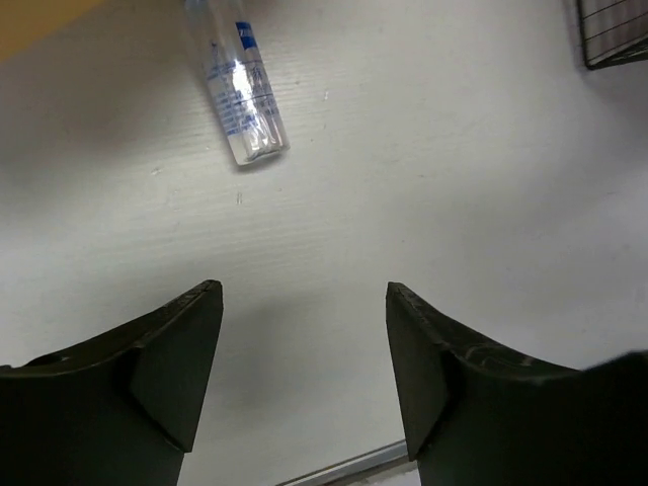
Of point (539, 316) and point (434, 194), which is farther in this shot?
point (539, 316)

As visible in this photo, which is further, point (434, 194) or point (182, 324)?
point (434, 194)

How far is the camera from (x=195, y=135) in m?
0.23

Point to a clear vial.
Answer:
(238, 86)

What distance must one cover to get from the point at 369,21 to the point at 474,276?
0.628ft

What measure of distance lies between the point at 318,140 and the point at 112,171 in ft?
0.39

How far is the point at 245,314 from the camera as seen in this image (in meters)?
0.25

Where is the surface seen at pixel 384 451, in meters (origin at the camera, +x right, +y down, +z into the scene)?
(0.052, 0.156, 0.301)

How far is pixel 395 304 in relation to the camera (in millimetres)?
130

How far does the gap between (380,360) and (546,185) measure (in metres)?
0.18

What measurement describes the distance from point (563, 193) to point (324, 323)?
0.706 ft

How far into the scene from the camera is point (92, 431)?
0.07m

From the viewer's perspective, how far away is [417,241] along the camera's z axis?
279 mm

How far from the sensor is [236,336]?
253 millimetres

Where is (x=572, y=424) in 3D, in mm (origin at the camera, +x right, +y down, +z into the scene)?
(30, 21, 45)

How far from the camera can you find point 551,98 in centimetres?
29.3

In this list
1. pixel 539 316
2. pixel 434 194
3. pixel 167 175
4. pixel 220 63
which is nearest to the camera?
pixel 220 63

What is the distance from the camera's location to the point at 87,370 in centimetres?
6.6
